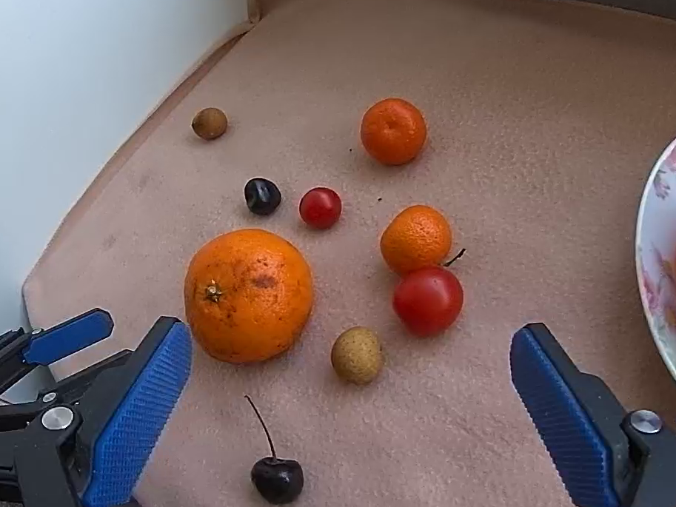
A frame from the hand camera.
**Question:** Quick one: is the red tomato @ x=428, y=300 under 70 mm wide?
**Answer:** yes

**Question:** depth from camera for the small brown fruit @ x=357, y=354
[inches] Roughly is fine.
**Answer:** 8

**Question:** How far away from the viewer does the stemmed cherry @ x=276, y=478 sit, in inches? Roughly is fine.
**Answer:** 7

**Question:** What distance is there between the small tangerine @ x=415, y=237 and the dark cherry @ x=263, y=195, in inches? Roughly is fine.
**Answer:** 5

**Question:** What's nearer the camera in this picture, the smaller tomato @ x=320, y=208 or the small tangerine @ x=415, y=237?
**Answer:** small tangerine

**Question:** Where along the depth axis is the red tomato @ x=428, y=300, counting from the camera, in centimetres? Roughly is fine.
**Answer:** 20

